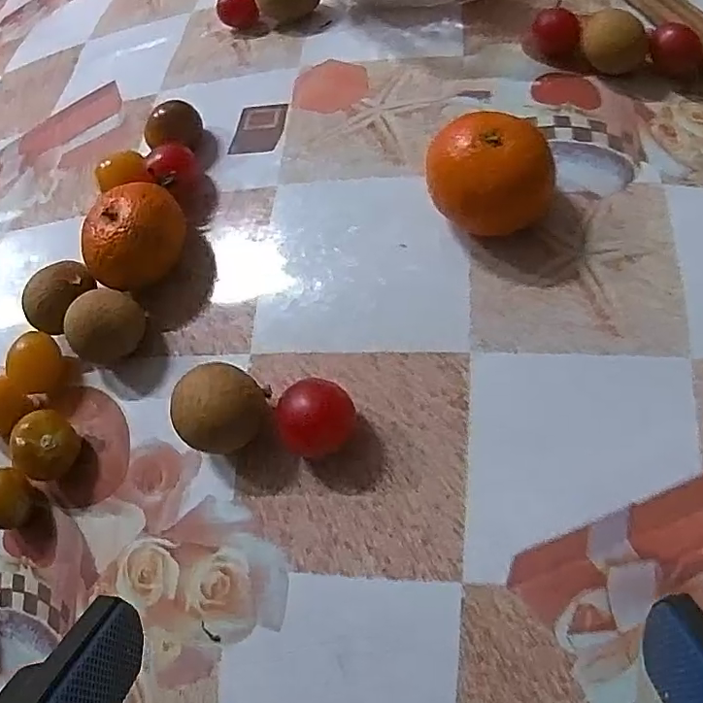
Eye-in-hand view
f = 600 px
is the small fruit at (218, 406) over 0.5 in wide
yes
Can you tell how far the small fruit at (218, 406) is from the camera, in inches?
Roughly 6.0 in.
